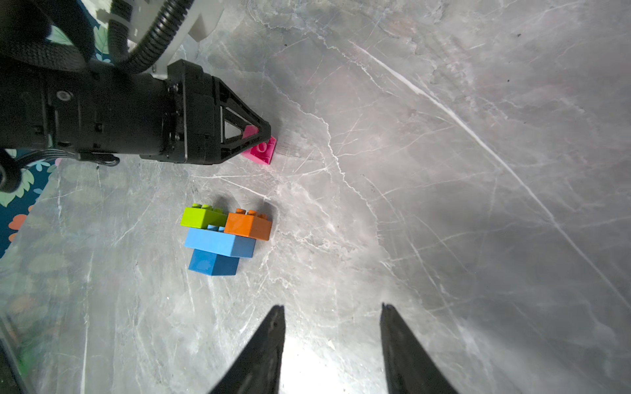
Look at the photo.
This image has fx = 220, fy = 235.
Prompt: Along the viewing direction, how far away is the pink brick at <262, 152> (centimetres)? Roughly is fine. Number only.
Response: 26

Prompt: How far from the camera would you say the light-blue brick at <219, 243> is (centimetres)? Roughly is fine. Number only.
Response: 21

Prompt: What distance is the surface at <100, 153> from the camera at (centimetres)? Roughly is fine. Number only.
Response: 14

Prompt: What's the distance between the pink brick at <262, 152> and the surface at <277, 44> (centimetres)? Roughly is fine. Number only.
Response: 18

